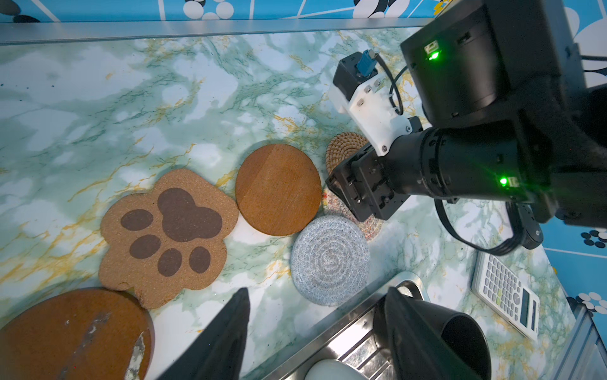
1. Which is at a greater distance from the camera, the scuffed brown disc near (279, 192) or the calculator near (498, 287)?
The calculator
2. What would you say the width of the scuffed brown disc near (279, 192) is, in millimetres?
Approx. 109 mm
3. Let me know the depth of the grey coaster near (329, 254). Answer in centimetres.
Approx. 28.7 cm
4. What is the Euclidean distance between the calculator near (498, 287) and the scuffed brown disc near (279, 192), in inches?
Approx. 16.6 in
